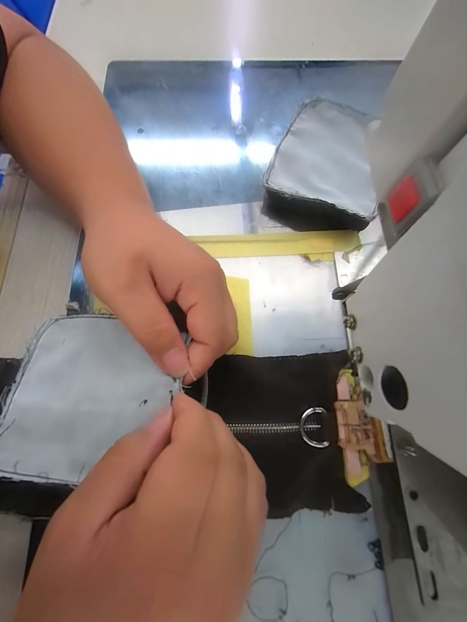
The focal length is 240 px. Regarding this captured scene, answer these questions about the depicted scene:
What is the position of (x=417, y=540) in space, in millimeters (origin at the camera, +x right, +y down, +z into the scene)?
(125, 156, 166)

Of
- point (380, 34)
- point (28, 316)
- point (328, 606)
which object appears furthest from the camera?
point (380, 34)

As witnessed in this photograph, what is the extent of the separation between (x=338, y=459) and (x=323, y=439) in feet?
0.07

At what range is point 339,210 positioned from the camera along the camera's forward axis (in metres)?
0.23

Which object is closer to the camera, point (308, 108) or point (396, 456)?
point (396, 456)

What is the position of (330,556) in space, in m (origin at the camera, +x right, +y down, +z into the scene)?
(0.069, 0.176, 0.175)

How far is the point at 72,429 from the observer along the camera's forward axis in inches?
6.73

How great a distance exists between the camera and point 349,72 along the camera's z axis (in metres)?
0.30

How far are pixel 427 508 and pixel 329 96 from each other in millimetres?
389

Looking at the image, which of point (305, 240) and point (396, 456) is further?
point (305, 240)

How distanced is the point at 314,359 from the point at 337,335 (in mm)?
34

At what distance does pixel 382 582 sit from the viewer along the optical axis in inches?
6.84

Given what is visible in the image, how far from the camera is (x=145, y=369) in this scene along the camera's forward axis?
161 millimetres

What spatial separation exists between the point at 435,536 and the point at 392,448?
5.6 centimetres

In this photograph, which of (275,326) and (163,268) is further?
(275,326)

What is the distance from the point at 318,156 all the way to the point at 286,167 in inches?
1.67

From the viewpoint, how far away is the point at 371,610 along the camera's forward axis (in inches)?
6.65

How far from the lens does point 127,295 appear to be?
0.13 meters

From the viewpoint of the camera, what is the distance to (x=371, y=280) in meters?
0.12

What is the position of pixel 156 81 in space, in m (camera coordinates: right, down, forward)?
(-0.097, -0.290, 0.309)

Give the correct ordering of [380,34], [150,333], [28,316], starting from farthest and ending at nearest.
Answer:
[380,34] → [28,316] → [150,333]

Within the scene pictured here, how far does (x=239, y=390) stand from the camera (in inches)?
7.76

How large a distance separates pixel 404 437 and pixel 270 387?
10.6 centimetres
